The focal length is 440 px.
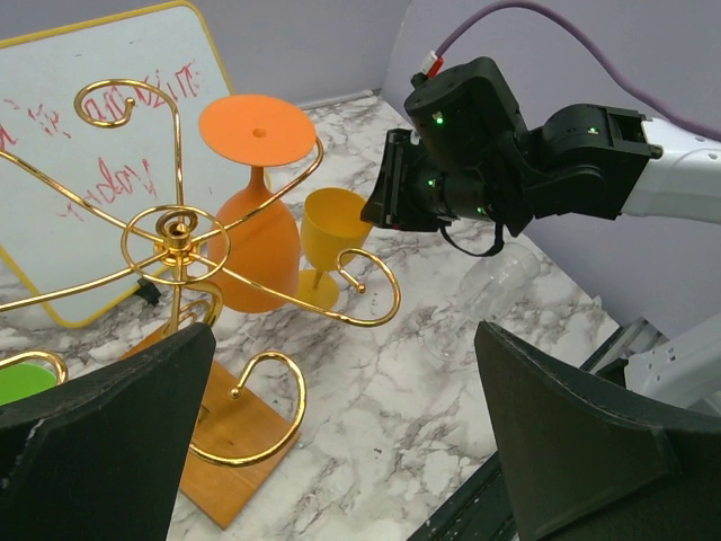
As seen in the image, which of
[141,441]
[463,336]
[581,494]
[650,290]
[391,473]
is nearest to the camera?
[581,494]

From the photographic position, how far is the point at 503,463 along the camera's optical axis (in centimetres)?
12.2

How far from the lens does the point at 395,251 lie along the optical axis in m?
0.739

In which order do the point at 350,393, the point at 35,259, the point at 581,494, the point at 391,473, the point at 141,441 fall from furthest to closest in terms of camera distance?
the point at 350,393, the point at 391,473, the point at 35,259, the point at 141,441, the point at 581,494

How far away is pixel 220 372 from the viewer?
51.4cm

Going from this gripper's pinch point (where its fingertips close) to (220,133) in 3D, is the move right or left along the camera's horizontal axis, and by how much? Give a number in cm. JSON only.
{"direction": "left", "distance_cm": 8.5}

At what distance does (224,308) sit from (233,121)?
1.132ft

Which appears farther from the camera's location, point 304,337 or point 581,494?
point 304,337

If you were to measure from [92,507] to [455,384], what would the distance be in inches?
22.62

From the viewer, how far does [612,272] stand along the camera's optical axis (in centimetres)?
81.5

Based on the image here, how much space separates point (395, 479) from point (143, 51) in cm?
58.8

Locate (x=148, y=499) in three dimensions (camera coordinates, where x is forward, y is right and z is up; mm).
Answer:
(104, -51, -53)

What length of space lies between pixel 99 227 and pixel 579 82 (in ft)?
2.456

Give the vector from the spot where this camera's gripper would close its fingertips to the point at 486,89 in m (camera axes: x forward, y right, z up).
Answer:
(0.157, 0.092, 0.149)

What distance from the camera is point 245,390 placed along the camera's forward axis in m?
0.509

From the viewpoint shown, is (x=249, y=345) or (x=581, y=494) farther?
(x=249, y=345)

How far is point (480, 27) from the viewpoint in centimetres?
81.6

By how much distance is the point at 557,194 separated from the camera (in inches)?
12.63

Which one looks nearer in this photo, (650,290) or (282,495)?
(282,495)

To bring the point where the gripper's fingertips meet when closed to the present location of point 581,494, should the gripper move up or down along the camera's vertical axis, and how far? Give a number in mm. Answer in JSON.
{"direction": "down", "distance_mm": 20}

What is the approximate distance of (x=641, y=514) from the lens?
0.064m

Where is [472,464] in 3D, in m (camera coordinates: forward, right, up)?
(0.555, 0.137, -0.238)

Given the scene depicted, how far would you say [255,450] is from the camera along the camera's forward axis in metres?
0.474

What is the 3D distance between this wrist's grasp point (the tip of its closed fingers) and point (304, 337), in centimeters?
45.6

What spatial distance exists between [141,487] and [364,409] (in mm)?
476

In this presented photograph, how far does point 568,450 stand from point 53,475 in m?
0.091

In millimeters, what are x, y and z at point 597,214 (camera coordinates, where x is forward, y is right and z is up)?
(337, 179, 47)
